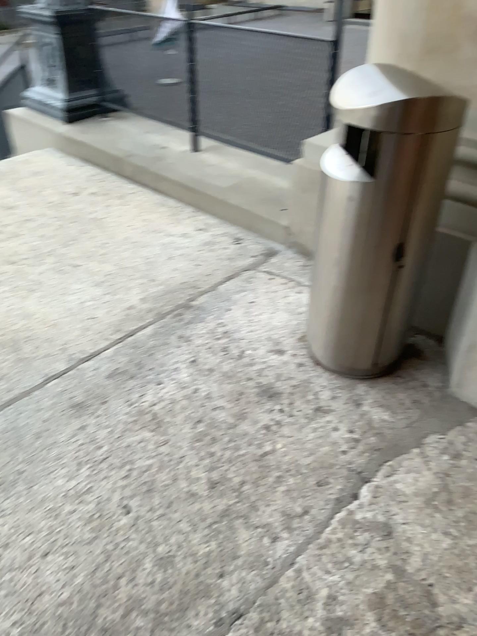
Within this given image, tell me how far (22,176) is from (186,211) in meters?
1.39

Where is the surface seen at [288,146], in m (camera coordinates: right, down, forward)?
(0.30, -0.98, 3.13)

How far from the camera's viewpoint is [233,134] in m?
3.40

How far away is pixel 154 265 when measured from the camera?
2744 millimetres

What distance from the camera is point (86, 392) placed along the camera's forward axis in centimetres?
198

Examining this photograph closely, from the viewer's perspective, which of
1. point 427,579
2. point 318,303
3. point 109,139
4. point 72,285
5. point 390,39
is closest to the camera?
point 427,579

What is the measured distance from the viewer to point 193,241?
2.96 metres

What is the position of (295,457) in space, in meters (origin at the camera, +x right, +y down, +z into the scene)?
(0.19, 0.48, 1.74)

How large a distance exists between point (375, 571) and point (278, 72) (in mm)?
2568

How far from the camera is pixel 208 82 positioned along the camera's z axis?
3.39m

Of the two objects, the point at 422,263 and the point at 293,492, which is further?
the point at 422,263

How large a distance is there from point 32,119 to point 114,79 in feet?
2.91

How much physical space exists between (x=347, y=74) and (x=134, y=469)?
4.80 feet

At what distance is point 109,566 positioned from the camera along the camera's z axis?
144 centimetres

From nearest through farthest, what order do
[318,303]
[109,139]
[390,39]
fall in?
1. [318,303]
2. [390,39]
3. [109,139]

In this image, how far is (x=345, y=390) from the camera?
1998mm

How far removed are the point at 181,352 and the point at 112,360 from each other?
28cm

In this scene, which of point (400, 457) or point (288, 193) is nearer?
point (400, 457)

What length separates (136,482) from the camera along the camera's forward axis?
65.3 inches

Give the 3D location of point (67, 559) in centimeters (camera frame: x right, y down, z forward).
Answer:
(-47, 68, 146)

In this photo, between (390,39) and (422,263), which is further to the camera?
(390,39)

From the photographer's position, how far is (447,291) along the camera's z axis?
6.80 ft

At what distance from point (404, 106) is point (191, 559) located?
1.37 meters
